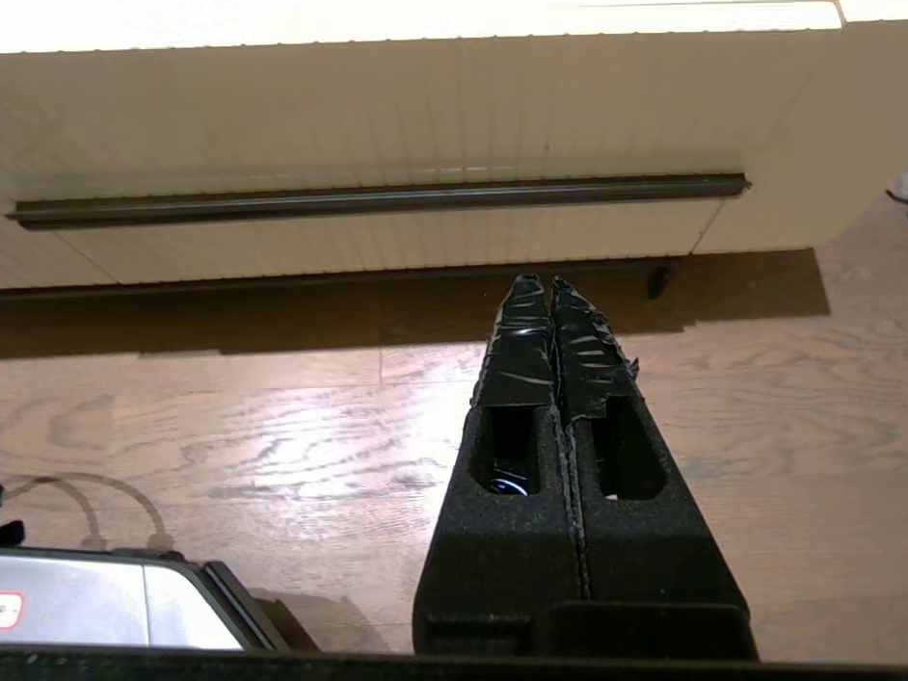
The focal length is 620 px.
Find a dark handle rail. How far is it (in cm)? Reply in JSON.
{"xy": [380, 199], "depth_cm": 49.8}
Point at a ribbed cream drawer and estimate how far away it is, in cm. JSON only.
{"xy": [371, 132], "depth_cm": 43.2}
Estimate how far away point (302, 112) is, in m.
0.408
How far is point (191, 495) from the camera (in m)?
0.685
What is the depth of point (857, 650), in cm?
62.8
